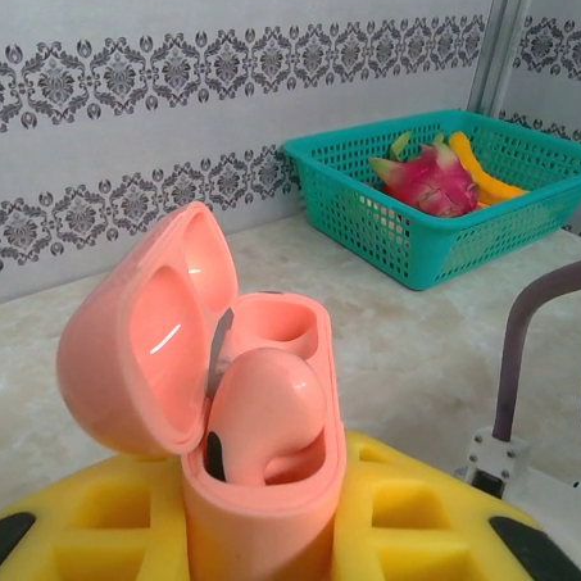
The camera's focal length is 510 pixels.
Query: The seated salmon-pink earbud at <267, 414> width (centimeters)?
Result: The seated salmon-pink earbud at <267, 414>: about 1.4 centimeters.
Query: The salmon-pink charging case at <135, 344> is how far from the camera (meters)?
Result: Maybe 0.059 meters.
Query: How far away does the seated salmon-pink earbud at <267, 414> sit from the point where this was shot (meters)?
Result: The seated salmon-pink earbud at <267, 414> sits about 0.061 meters away.
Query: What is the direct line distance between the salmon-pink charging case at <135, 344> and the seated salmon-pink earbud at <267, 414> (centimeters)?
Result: 1.8 centimeters
